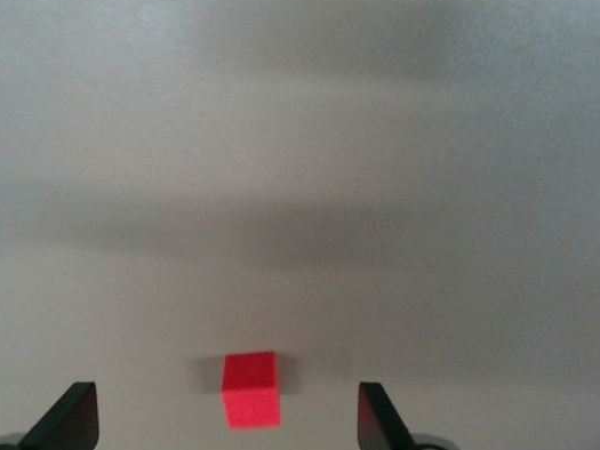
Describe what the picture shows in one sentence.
A red cube sits on a plain grey surface between two black gripper fingers at the bottom of the view, with soft shadows across the surface.
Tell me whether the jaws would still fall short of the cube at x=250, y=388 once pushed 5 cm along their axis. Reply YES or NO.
YES
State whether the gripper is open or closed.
The gripper is open.
